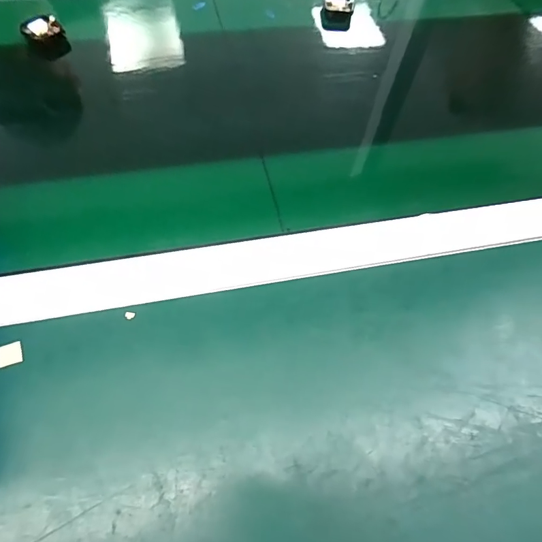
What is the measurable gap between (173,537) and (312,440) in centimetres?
10.2

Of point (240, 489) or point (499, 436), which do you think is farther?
point (499, 436)

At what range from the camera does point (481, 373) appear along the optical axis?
278 millimetres

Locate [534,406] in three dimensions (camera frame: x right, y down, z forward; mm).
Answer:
(188, 98, 269)

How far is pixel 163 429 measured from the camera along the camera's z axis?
0.796 ft

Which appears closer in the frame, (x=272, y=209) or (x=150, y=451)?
(x=150, y=451)

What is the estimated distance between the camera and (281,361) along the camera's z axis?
27.2 centimetres

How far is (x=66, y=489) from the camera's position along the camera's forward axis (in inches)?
8.73

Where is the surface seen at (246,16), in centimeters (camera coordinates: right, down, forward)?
(-3.1, -30.6, 50.5)

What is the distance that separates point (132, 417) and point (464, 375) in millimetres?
237

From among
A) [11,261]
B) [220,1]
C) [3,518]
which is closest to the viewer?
[3,518]

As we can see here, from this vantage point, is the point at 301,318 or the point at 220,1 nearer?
the point at 301,318

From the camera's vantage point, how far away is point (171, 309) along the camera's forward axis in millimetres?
287

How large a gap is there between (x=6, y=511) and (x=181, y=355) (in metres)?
0.137

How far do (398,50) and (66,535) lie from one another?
2.562 feet

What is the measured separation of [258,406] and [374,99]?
2.260 ft

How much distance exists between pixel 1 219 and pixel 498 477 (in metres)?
0.419

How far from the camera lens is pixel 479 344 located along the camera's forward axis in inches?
11.41

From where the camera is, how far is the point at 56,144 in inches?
36.57

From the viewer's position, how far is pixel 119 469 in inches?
9.03

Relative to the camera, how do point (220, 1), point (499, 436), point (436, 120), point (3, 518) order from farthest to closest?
point (436, 120), point (220, 1), point (499, 436), point (3, 518)

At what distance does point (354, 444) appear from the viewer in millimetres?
246

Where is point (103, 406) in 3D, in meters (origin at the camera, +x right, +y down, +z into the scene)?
(-0.114, 0.093, 0.249)
